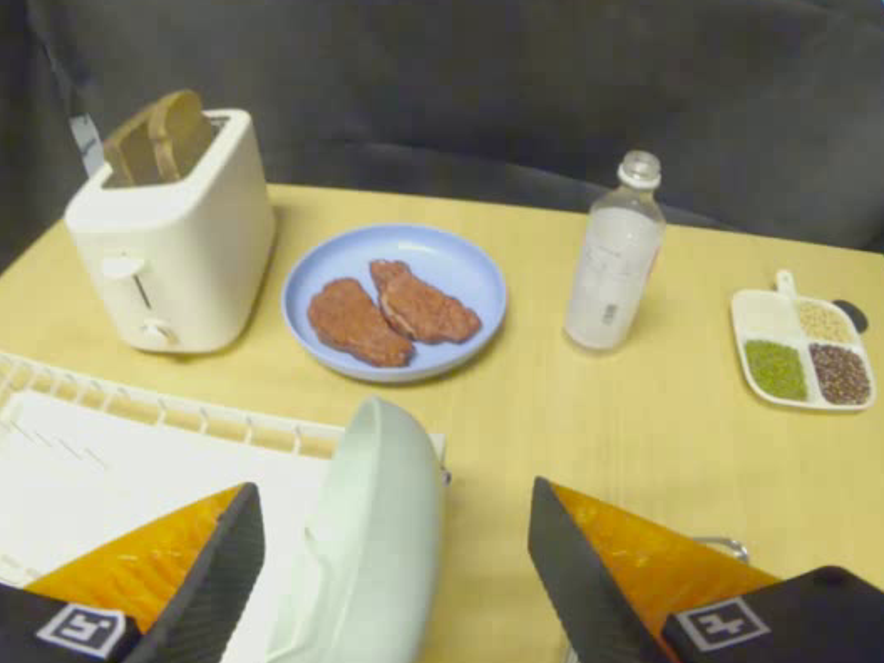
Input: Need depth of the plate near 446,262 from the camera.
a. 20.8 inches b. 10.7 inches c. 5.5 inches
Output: a
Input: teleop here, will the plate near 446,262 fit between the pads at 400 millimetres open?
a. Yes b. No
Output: a
